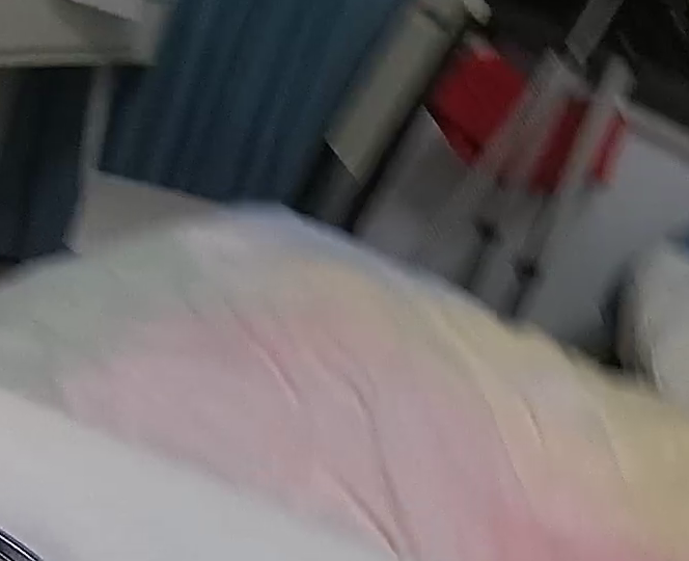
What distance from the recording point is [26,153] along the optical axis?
6.475 ft

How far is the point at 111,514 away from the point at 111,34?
1507 millimetres

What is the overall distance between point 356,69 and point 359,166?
473mm

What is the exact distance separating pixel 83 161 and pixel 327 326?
1487mm

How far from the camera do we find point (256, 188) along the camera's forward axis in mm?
1843

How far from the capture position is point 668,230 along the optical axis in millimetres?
1638

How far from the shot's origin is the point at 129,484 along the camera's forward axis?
11.41 inches

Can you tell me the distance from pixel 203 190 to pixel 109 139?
30.6cm

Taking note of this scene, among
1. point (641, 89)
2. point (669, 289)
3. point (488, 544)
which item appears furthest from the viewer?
point (641, 89)

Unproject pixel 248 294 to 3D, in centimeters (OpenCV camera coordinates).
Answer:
(-6.4, 0.8, 52.4)

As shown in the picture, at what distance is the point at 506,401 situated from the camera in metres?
0.513

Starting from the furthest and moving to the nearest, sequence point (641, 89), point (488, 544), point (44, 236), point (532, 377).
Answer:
point (44, 236), point (641, 89), point (532, 377), point (488, 544)

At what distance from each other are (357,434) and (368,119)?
1.086 meters

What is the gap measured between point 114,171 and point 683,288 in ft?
4.518

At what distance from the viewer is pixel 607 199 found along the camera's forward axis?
5.480 feet

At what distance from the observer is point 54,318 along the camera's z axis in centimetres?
42.8

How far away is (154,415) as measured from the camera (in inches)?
14.56

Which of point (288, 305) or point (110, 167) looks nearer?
point (288, 305)

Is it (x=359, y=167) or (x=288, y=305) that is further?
(x=359, y=167)

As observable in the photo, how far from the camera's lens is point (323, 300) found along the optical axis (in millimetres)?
542

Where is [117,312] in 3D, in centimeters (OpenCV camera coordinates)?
(-13.5, 1.5, 45.5)

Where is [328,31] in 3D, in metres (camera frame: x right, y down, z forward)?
(-0.048, -0.576, 1.738)
